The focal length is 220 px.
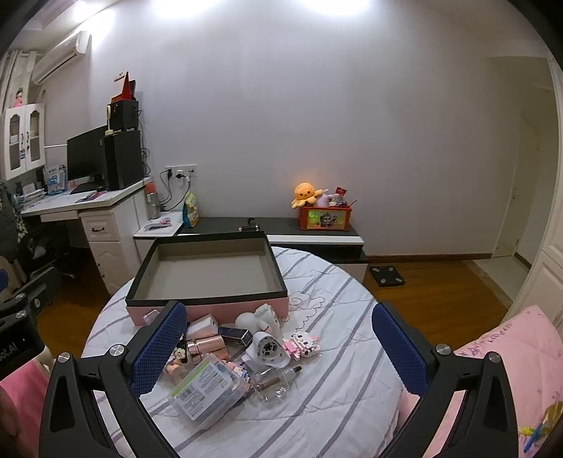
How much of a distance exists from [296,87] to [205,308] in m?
1.409

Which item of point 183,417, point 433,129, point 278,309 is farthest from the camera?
point 433,129

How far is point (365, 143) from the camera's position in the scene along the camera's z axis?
4.608 feet

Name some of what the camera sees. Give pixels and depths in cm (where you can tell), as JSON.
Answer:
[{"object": "empty pink box", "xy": [210, 271], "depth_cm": 46.0}, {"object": "clear bottle", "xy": [275, 384]}, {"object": "round striped table", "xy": [340, 354], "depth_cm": 28.6}, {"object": "scale", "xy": [387, 276], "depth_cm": 159.5}, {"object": "white fan-like toy", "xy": [268, 350], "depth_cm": 26.5}, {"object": "clear plastic case", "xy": [207, 390]}]

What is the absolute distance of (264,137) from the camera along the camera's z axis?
4.460 ft

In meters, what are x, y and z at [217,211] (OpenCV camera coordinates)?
(-0.455, -0.129, 1.533)

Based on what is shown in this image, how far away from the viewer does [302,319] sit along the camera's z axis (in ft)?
1.162

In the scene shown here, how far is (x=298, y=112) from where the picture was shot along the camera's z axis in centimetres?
130.4

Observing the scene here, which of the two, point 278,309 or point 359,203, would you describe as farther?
point 359,203

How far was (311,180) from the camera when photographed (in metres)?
1.493

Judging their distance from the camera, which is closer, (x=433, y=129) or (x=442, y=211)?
(x=433, y=129)

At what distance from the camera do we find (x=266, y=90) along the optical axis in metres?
1.231

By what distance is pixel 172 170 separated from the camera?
4.551ft

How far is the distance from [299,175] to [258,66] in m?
0.815

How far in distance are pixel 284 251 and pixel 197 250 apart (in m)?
0.218

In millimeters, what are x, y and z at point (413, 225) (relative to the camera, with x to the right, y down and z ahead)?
(1139, -40, 1680)

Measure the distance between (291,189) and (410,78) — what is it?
4.339ft

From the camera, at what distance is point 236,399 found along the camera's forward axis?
194 mm
